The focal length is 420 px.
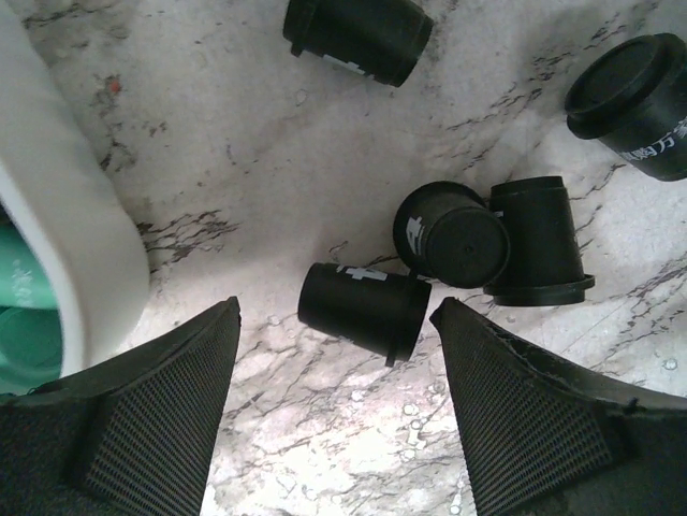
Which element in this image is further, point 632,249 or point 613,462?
point 632,249

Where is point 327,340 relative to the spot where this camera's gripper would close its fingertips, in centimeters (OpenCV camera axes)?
(-0.2, 1.5, 2.9)

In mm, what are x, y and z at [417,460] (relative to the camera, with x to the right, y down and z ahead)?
(32, 89, 187)

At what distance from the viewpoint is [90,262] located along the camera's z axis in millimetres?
121

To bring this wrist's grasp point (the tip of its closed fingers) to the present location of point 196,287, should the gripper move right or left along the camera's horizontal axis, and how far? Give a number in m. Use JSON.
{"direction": "left", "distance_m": 0.056}

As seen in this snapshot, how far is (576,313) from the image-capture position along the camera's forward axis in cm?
17.1

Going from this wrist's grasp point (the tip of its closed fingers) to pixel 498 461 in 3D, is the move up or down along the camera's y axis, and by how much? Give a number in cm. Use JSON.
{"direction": "down", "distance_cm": 2.8}

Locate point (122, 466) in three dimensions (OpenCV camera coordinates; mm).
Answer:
(-38, 35, 71)

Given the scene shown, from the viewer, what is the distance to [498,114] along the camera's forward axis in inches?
6.17

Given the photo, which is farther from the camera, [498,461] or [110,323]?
[110,323]

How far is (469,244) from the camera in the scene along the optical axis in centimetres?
12.5

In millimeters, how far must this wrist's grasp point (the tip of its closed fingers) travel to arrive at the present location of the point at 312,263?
29

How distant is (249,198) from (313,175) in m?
0.027

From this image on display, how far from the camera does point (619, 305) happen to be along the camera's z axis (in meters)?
0.169

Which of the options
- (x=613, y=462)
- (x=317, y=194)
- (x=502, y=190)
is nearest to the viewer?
(x=613, y=462)

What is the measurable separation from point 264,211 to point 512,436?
0.119 meters

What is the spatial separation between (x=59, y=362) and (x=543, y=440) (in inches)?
6.59

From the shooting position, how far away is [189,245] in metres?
0.172

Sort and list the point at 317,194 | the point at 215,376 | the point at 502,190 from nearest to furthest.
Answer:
1. the point at 215,376
2. the point at 502,190
3. the point at 317,194

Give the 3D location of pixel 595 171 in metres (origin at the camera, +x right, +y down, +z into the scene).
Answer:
(0.095, -0.034, 0.159)

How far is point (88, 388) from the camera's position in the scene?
2.86 inches

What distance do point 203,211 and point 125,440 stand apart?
11.1cm

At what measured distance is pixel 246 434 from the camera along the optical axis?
0.188 m

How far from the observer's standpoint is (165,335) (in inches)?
4.17

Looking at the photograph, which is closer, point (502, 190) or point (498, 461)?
point (498, 461)

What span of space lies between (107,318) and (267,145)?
8.3 centimetres

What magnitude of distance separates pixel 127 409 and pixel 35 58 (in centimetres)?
14.1
